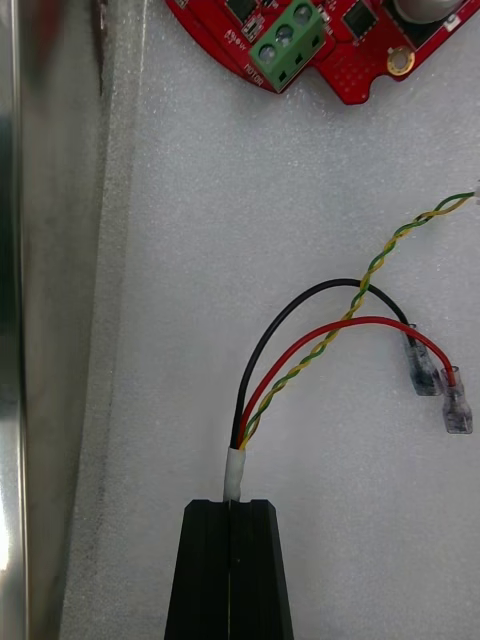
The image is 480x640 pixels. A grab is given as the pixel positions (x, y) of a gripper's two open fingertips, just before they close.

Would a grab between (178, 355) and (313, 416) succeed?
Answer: Yes

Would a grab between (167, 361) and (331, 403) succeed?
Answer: Yes

